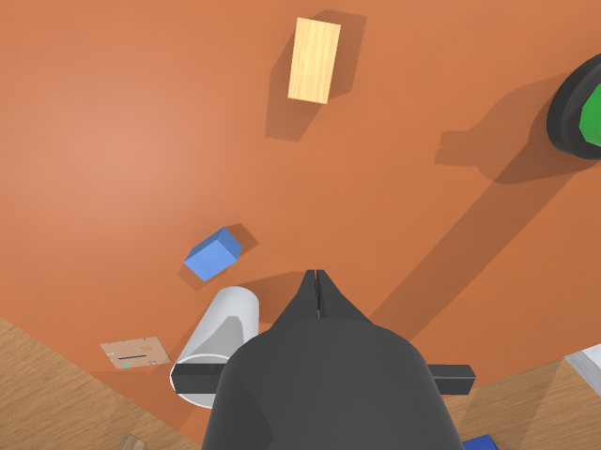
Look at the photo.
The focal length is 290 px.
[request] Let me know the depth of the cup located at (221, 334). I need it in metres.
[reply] around 0.280 metres
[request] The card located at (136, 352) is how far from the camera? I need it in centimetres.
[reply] around 41.4 centimetres
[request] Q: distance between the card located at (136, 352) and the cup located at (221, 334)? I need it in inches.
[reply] around 8.7 inches
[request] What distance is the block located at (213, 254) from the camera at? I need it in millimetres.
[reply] around 303 millimetres
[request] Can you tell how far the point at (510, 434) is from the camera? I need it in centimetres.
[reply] around 165.2 centimetres
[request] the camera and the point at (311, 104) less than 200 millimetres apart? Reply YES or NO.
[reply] NO
